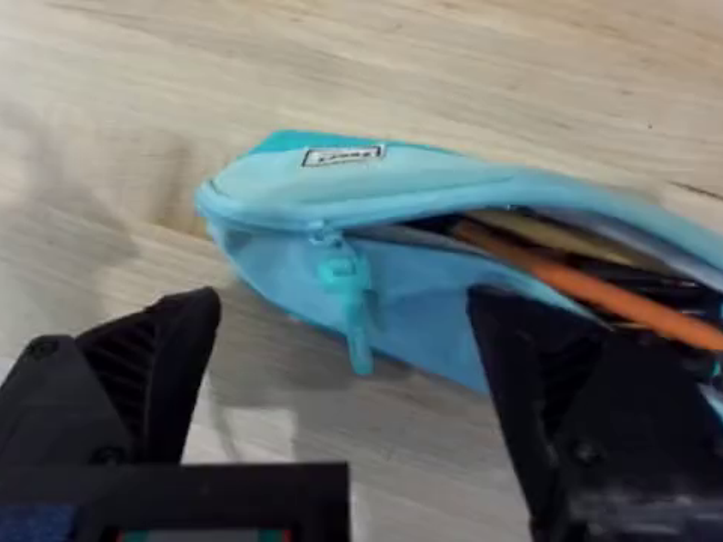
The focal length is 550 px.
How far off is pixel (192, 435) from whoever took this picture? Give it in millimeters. Close to 278 mm.
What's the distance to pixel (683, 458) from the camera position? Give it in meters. Looks like 0.110 m.
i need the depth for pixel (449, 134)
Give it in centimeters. Estimated at 26.5 cm.
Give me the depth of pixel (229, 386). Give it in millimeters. Maybe 276 mm.
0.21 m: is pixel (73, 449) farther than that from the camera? No.
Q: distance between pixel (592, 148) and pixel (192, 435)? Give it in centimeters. roughly 24.1 cm
